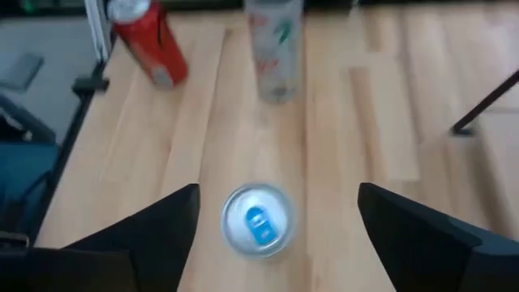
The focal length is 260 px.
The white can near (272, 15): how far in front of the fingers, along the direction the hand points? 18.5 cm
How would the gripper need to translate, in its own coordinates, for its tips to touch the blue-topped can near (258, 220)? 1.0 cm left, 5.3 cm down, 5.4 cm forward
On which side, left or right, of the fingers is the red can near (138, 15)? Left
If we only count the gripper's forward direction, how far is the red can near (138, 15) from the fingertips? 25.3 cm
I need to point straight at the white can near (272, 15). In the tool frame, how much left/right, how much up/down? 0.3 cm right, 8.7 cm up
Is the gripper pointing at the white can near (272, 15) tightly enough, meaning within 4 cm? Nope
